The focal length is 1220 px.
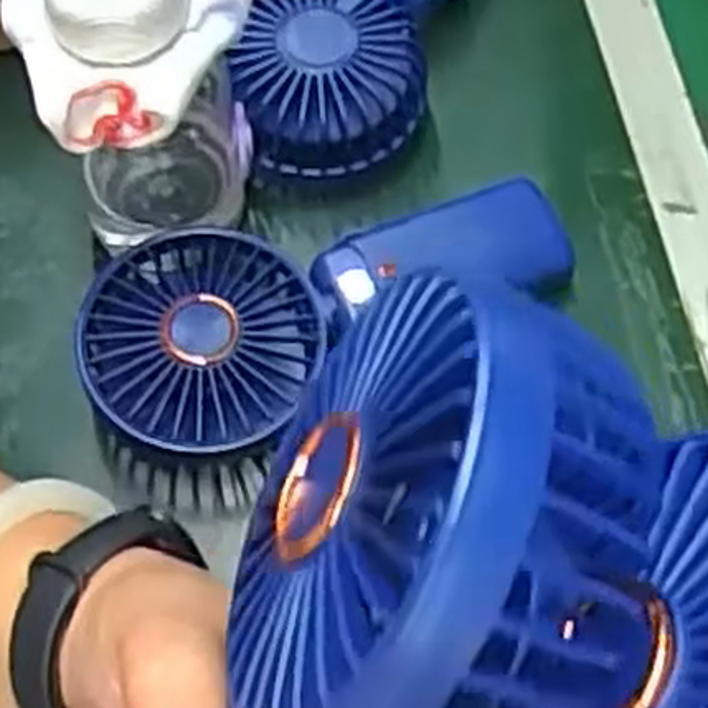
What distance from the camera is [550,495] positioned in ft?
0.59

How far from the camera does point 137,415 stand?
425mm

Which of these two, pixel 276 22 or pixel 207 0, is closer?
pixel 207 0

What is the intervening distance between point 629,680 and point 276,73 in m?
0.32

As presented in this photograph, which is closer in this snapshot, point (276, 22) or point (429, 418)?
point (429, 418)

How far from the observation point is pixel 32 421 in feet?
1.51

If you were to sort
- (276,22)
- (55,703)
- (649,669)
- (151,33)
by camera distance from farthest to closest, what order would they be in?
(276,22) > (151,33) > (55,703) > (649,669)

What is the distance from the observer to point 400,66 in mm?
478

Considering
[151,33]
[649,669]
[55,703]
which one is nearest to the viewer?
[649,669]

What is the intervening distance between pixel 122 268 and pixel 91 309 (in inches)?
0.78

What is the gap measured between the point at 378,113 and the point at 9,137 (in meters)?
0.16

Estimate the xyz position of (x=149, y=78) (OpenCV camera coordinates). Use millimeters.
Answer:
(-65, -87, 379)

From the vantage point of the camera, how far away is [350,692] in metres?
0.18

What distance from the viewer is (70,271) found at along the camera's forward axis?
0.48m

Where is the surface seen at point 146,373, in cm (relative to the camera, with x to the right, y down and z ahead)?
(-7.4, 0.7, 42.5)

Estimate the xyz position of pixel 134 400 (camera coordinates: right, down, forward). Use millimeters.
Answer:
(-78, 16, 424)

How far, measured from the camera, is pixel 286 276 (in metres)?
0.44

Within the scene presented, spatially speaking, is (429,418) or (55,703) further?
(55,703)

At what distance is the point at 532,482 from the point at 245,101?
1.017 ft

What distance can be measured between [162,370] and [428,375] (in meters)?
0.23

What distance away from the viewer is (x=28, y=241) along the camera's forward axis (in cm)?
48.5

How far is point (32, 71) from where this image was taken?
0.37 meters

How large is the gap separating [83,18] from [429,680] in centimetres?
24.9
